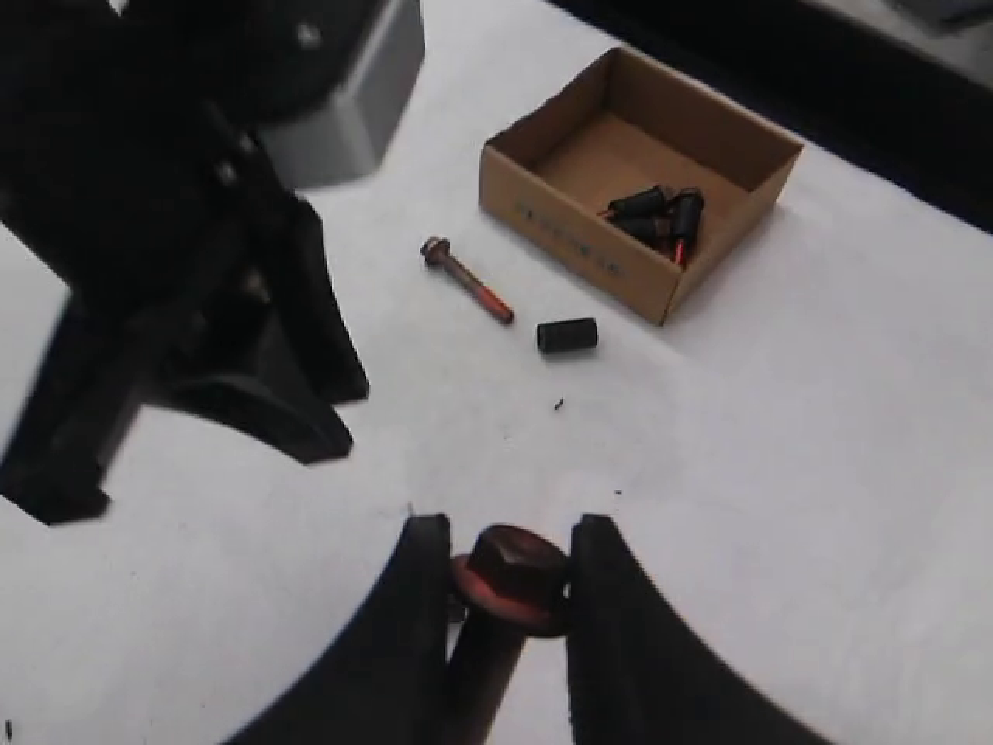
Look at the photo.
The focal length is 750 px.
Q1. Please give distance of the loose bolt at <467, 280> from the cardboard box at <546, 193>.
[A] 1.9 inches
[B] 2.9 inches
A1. [B]

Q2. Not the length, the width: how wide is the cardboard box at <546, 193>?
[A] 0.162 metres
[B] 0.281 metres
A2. [A]

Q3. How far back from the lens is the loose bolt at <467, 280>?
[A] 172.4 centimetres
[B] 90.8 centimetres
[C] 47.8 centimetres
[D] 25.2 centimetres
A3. [C]

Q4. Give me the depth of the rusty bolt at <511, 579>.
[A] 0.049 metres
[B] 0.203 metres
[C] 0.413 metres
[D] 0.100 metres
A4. [D]

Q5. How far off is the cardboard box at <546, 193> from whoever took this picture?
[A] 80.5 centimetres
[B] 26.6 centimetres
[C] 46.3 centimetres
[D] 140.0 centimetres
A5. [C]

